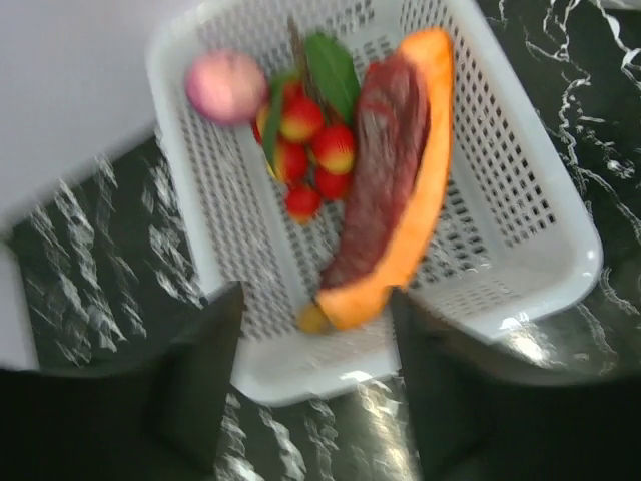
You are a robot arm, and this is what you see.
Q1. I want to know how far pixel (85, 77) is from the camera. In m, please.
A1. About 0.389 m

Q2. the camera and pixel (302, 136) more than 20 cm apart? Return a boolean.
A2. True

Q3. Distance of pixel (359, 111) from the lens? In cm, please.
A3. About 33.1 cm

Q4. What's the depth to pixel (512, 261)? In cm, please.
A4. About 31.4 cm

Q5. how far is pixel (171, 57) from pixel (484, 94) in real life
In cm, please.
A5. About 28.6 cm

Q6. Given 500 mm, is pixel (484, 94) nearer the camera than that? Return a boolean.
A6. True

